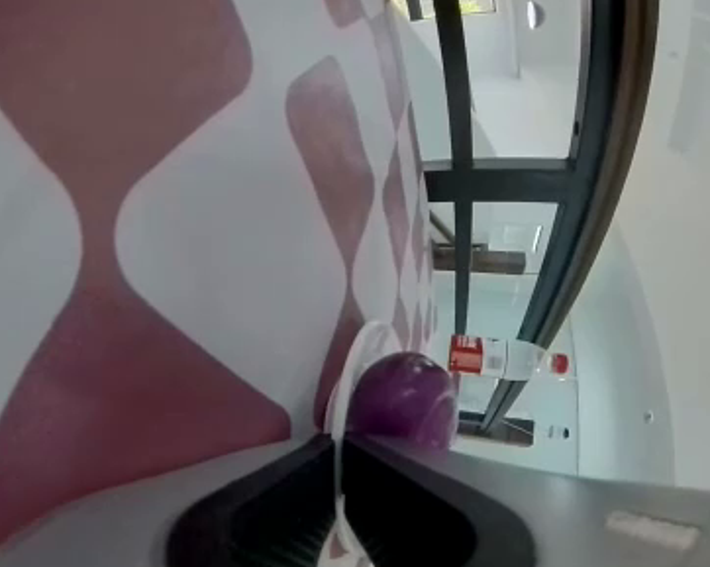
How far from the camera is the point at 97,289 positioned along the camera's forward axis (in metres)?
0.041

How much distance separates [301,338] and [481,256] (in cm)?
298.6

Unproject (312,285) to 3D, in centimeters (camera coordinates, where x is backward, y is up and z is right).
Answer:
(-11.7, -0.1, -1.7)

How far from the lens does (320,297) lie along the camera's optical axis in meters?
0.123

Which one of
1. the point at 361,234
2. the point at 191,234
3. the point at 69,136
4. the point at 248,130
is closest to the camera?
the point at 69,136

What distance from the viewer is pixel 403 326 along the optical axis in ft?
0.873

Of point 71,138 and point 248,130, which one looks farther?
point 248,130

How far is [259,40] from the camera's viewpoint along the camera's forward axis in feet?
0.261

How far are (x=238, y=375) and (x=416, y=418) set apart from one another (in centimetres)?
7.4

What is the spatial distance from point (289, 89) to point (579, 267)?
24.08 inches

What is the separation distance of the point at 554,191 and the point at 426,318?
307 mm

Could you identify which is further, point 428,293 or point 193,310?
point 428,293

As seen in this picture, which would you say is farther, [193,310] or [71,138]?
[193,310]

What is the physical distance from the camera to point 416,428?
0.113 m

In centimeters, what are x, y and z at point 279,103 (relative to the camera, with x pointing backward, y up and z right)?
(-9.2, 6.3, -2.5)

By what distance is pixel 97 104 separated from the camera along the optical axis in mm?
39

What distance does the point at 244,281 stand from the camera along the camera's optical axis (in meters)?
0.079

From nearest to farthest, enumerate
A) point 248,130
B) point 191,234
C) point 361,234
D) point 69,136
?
point 69,136
point 191,234
point 248,130
point 361,234

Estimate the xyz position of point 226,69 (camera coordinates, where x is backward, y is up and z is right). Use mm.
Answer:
(-67, 59, -34)

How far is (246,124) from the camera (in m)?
0.088

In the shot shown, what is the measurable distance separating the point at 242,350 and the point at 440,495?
6.6 cm

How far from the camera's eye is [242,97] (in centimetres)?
7.4
